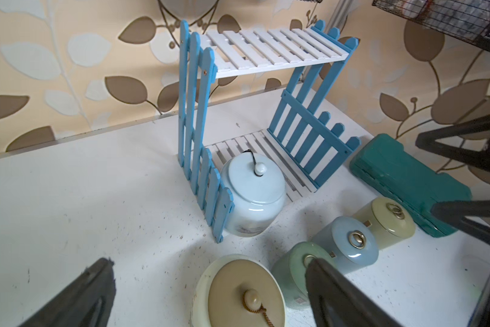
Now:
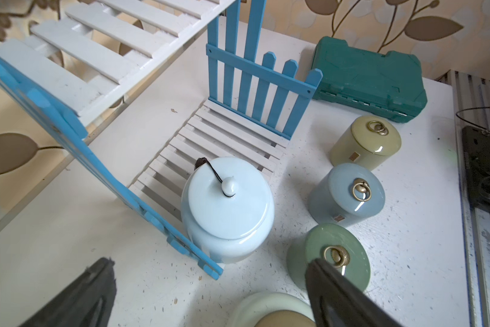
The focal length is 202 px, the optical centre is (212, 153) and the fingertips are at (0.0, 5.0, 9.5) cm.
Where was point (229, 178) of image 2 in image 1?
[262, 163]
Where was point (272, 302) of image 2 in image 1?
[244, 257]
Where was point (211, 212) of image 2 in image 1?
[241, 178]
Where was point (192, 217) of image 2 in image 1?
[227, 174]
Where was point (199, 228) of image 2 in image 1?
[229, 183]
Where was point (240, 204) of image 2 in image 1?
[262, 184]
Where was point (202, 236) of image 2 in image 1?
[228, 188]
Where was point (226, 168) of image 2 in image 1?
[262, 159]
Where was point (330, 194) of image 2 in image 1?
[331, 230]
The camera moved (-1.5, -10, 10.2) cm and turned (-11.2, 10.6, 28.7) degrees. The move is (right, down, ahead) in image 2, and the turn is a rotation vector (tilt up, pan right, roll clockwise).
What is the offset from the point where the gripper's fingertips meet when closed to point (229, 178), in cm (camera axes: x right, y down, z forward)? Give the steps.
Same point in image 1: (262, 163)
Lens distortion: small
With the camera's turn undone = (262, 163) rotated by (11.2, -10.6, -28.7) degrees = (215, 109)
Parallax in y = 109 - 178 = -69 px
Pixels from centre = 109 - 153 = -44 px
Depth = (focal length · move down - pixels from centre · move ahead) / parallax = (202 · (-10) - (-44) · 10.2) / (-69) = (-2020 - (-448.8)) / (-69) = -1571.2 / (-69) = 22.8 cm
Right of the camera ≈ 1.9 cm
Down from the camera ≈ 2.6 cm
From the fingertips = (right, down, depth) - fingertips = (1.9, 2.6, 22.8) - (0.0, 5.0, 9.5) = (1.9, -2.4, 13.3) cm
Between the fingers? no
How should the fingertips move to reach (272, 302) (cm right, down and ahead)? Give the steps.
Same point in image 1: (244, 257)
Lens distortion: small
With the camera's turn undone = (244, 257) rotated by (11.2, -10.6, -28.7) degrees = (239, 194)
Parallax in y = 194 - 302 = -108 px
Pixels from centre = 194 - 153 = 41 px
Depth = (focal length · move down - pixels from centre · move ahead) / parallax = (202 · (-10) - 41 · 10.2) / (-108) = (-2020 - 418.2) / (-108) = -2438.2 / (-108) = 22.6 cm
Right of the camera ≈ 6.8 cm
Down from the camera ≈ 15.6 cm
From the fingertips = (right, down, depth) - fingertips = (6.8, 15.6, 22.6) - (0.0, 5.0, 9.5) = (6.8, 10.6, 13.1) cm
Between the fingers? no
